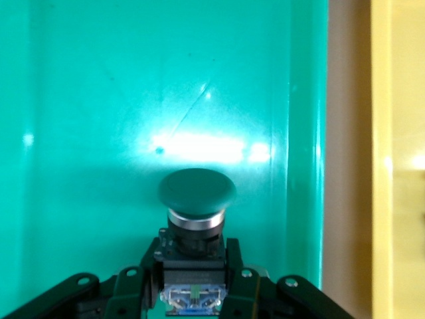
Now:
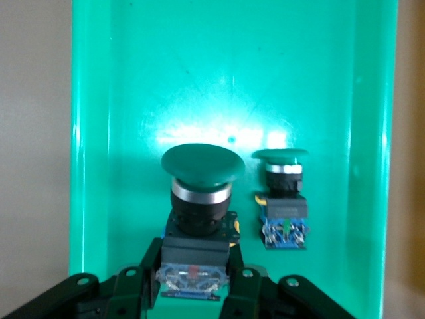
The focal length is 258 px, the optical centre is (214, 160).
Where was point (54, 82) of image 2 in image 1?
out of view
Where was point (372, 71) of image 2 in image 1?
[306, 78]
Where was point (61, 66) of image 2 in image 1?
out of view
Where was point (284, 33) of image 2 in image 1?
[216, 39]
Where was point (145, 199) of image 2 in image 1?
[64, 216]
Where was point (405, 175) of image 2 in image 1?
[346, 188]
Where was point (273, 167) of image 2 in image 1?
hidden
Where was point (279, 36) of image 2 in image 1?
[210, 42]
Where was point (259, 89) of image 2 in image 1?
[190, 97]
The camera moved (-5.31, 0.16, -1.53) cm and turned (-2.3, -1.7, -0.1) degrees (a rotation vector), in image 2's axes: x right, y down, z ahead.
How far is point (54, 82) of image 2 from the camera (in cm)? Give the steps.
Match in image 1: out of view, so can't triangulate
Estimated depth ≈ 21.8 cm
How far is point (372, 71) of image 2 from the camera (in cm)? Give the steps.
Match in image 1: (306, 78)
Lens distortion: small
Corrected for the turn = (306, 78) rotated by (2.3, 1.7, 0.1) degrees = (316, 66)
Shift in x = 316 − 372 = -56 px
Pixels from centre = 316 − 214 = 102 px
Depth = (focal length × move right − pixels from centre × move ahead) ÷ shift = (258 × (-5.31) − 102 × (-1.53)) ÷ (-56) = (-1369.98 − (-156.06)) ÷ (-56) = -1213.92 ÷ (-56) = 21.7 cm
